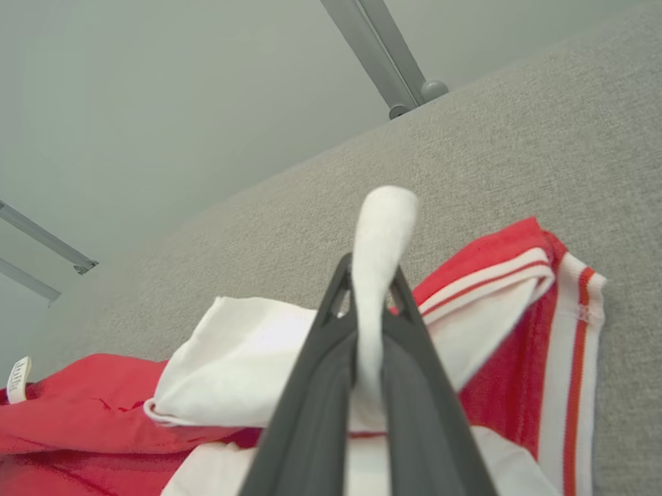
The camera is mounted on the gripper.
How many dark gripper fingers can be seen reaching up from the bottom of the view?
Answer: Two
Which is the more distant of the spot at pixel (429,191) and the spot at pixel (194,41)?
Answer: spot at pixel (194,41)
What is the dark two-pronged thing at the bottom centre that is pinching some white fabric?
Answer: Gripper
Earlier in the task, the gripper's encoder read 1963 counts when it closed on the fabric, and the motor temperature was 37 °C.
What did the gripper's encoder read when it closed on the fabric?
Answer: 1963 counts
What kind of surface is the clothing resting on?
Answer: A grey, fabric-like surface
